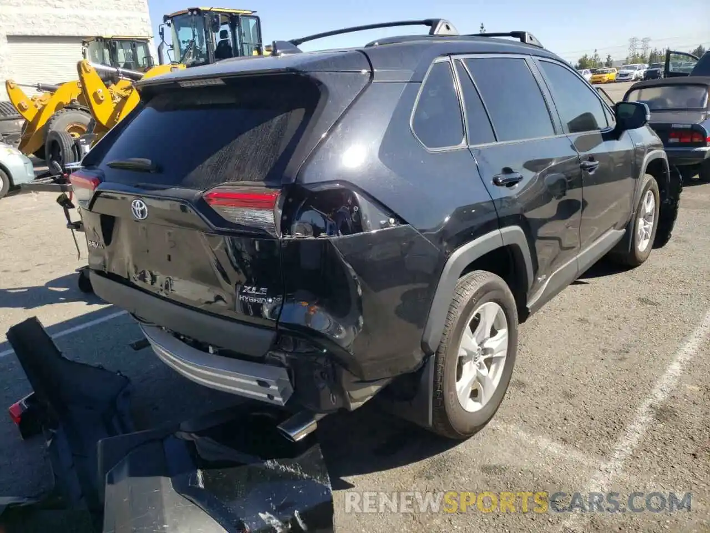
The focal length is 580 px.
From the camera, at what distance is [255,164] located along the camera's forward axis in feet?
7.47

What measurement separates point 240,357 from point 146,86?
1519 millimetres

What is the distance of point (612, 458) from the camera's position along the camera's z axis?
281cm

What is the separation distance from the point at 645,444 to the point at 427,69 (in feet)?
7.03

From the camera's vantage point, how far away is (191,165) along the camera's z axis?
2.46 m

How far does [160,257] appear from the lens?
2.58m

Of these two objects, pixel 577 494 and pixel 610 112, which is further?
pixel 610 112

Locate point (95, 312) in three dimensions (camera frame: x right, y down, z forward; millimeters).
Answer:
(-2267, 405, 5043)

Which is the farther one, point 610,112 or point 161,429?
point 610,112

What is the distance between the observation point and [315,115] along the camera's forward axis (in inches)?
90.0

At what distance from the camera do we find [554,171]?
11.2 feet

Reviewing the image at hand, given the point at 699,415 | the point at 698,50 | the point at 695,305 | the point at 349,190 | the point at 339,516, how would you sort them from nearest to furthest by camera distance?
1. the point at 349,190
2. the point at 339,516
3. the point at 699,415
4. the point at 695,305
5. the point at 698,50

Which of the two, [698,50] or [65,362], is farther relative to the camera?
[698,50]

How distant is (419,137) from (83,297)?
417 centimetres

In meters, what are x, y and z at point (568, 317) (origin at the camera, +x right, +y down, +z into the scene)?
(1.65, 0.39, 4.46)

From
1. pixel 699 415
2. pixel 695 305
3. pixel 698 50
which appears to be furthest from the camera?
pixel 698 50

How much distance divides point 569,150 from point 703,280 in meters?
2.33

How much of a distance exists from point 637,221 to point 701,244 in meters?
1.67

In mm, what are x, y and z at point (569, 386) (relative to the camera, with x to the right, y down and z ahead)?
(1292, 718, 3467)

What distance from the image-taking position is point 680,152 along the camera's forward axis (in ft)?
27.6

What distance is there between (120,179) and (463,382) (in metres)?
1.92

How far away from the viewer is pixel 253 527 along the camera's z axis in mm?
2145

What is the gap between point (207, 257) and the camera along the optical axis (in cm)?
235
